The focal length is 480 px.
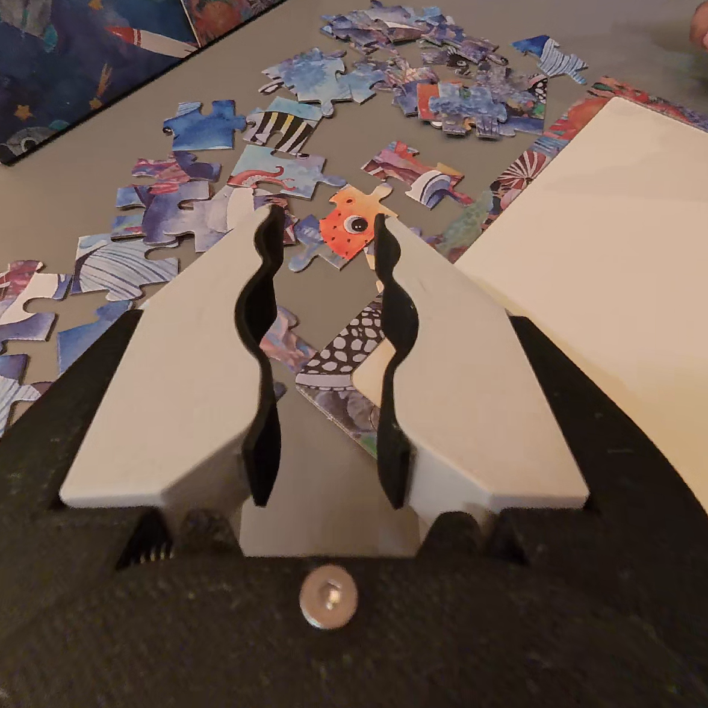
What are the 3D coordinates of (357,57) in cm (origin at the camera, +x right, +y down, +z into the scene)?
(0.2, -21.0, 30.7)

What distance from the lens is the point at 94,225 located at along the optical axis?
0.23 m

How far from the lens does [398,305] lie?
0.10m

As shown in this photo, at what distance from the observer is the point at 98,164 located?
246mm

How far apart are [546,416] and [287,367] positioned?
13.5cm

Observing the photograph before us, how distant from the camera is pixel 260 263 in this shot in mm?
106

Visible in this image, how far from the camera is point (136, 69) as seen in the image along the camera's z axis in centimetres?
27.0

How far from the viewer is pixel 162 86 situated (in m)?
0.28

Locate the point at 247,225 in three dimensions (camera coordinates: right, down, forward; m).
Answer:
(-0.027, -0.033, 0.117)

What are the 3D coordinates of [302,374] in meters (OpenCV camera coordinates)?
(-0.022, 0.005, 0.198)

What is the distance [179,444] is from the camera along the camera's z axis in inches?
2.85

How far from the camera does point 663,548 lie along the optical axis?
2.56 inches

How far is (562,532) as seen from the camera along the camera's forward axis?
2.59 inches
